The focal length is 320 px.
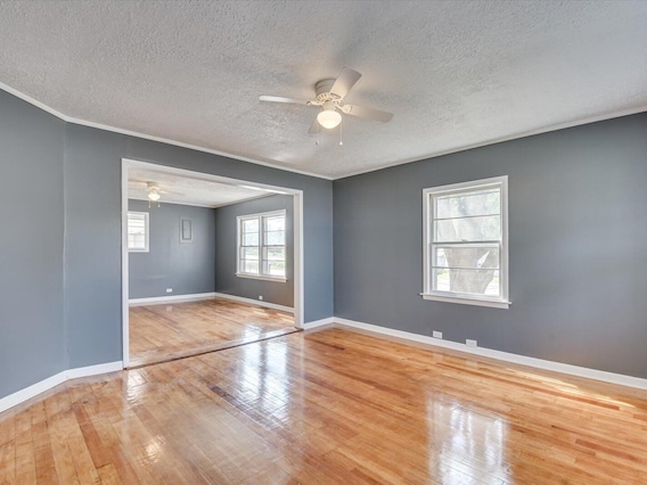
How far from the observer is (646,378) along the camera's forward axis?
9.52 ft

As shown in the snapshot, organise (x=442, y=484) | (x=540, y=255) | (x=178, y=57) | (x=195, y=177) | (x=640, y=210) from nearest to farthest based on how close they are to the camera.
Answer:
(x=442, y=484), (x=178, y=57), (x=640, y=210), (x=540, y=255), (x=195, y=177)

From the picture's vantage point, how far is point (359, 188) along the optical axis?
555 cm

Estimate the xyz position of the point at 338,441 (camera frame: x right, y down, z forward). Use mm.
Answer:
(112, 1395, 2263)

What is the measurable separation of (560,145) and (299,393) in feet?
12.3

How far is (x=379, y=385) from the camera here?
10.5 feet

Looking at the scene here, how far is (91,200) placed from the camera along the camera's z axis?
3.57 metres

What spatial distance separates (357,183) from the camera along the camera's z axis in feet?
18.3

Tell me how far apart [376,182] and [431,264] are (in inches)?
64.4

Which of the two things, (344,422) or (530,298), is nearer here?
(344,422)

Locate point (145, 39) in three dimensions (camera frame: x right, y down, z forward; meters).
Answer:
(-1.12, -1.28, 2.08)

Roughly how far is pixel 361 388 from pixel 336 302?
2798 mm

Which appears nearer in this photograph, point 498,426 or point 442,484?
point 442,484

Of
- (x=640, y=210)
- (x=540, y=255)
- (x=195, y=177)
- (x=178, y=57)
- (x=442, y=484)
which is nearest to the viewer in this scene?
(x=442, y=484)

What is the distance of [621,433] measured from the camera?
2266 mm

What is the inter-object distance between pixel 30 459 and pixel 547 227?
4824mm

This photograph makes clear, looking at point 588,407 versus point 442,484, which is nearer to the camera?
point 442,484

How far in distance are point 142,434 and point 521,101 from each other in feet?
13.4

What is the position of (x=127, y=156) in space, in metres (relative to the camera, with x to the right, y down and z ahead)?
(-2.23, -0.98, 3.77)

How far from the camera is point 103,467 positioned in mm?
2037

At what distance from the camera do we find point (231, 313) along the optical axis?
688 centimetres

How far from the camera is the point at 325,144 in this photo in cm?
404

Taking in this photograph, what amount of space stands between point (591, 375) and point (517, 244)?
149 centimetres
